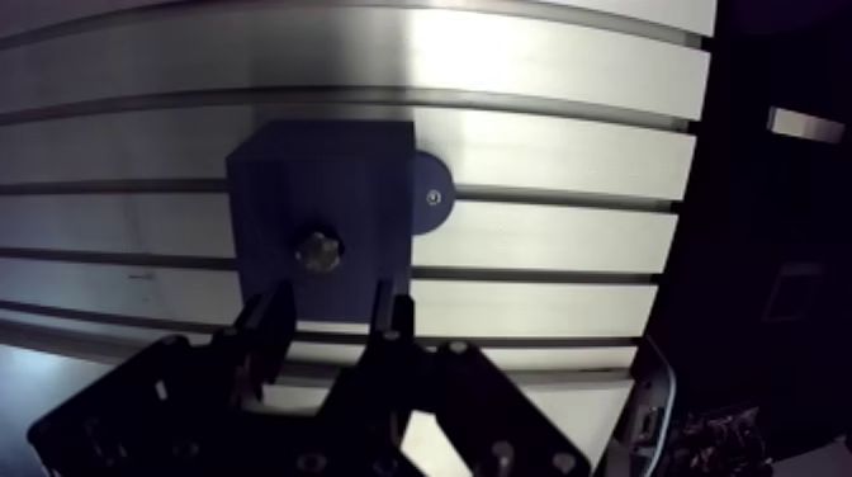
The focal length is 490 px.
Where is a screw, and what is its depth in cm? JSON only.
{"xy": [321, 249], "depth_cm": 18.6}
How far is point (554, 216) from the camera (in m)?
0.266
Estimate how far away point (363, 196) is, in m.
0.185
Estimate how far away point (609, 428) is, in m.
0.331
